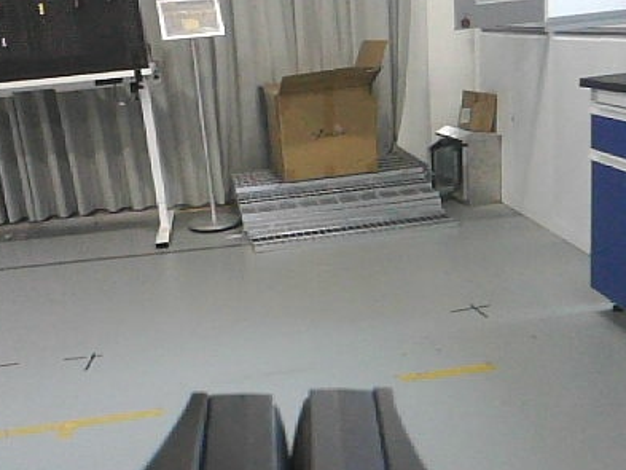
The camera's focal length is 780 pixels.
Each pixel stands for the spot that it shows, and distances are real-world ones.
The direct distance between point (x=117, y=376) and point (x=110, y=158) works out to 2.17 metres.
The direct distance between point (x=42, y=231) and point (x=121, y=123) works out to 0.73 metres.
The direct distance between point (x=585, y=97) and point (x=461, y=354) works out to 1.26 metres.
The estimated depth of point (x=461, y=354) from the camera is 2.38 metres.
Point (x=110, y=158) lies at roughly 4.32 metres from the camera.
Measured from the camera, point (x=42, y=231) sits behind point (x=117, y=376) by 1.83 metres.
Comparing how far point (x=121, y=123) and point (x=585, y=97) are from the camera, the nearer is point (x=585, y=97).
